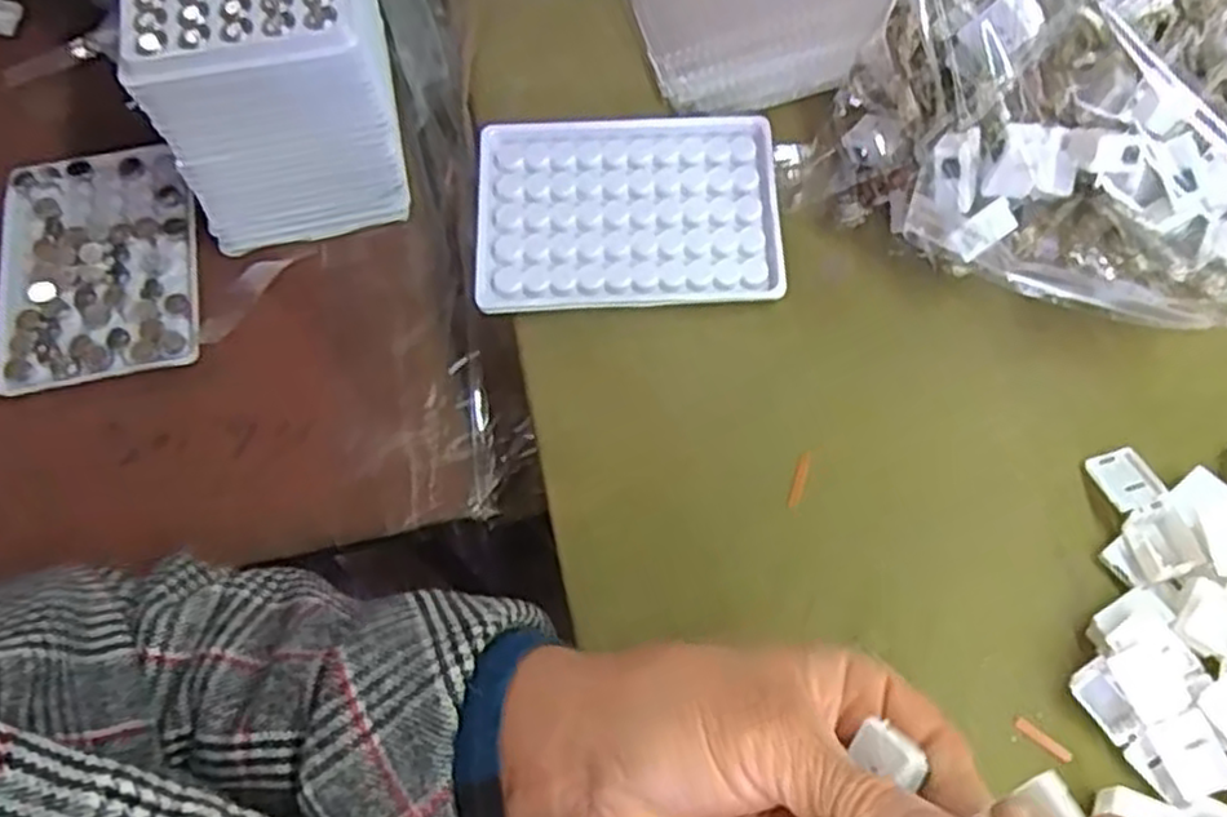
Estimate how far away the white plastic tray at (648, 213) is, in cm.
39.0
